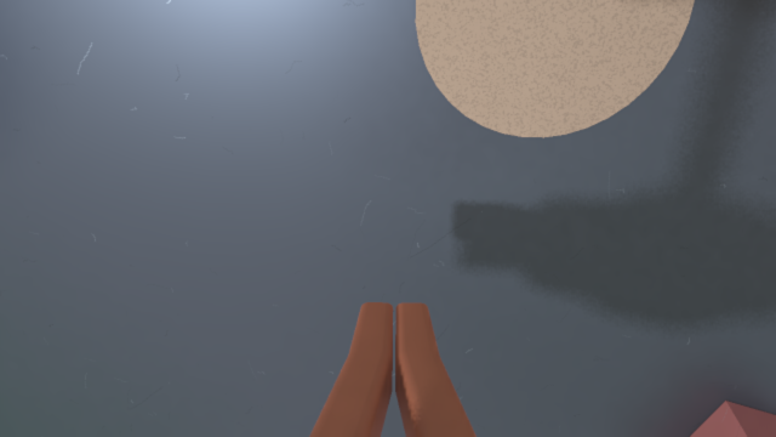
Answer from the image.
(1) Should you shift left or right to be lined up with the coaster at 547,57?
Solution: Right
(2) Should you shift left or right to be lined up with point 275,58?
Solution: Left
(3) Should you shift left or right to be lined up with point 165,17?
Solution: Left
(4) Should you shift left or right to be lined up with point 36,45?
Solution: Left
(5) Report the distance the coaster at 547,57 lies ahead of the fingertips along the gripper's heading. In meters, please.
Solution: 0.066 m
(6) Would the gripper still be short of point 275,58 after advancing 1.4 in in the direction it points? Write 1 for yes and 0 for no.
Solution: 1
